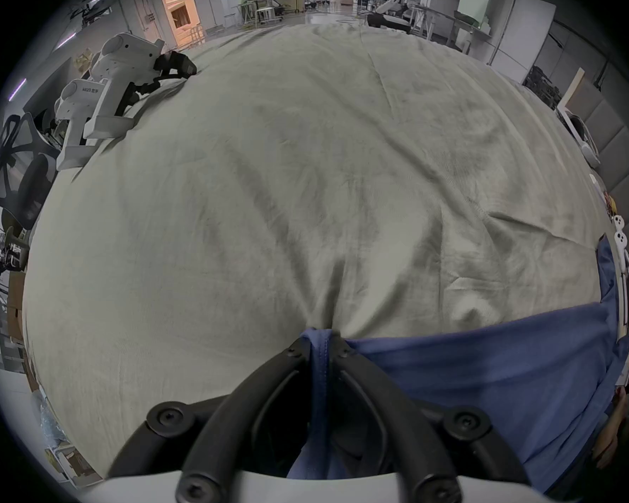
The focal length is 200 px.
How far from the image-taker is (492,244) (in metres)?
0.099

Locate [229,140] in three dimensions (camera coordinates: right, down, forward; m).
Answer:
(-0.068, -0.089, 0.137)

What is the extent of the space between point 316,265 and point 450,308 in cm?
7.8

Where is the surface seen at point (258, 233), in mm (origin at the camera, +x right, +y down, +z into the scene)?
(-31, -10, 108)

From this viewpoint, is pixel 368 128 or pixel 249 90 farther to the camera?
pixel 249 90

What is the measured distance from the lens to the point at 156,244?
0.361 feet

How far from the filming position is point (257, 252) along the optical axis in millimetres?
104

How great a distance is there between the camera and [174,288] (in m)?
0.099

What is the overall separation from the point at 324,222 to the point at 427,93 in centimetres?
21.9

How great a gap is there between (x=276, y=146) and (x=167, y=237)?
0.323 ft

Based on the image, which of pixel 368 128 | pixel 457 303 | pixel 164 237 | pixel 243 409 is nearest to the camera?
pixel 243 409

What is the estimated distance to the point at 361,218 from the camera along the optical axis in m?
0.108

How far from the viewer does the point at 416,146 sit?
0.417 feet

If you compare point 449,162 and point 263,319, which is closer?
point 263,319

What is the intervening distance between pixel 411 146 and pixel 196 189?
6.30 inches

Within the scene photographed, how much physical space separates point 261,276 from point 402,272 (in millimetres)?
72

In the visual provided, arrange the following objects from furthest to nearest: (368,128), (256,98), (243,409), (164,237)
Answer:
(256,98), (368,128), (164,237), (243,409)

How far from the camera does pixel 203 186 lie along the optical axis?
0.401ft

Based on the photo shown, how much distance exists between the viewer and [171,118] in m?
0.167

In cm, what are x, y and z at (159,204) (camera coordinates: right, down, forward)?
(-11.8, -3.6, 12.1)

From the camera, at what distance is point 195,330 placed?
9.1cm

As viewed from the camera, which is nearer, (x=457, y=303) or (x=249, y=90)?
(x=457, y=303)

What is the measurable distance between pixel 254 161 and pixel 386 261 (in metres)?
0.107
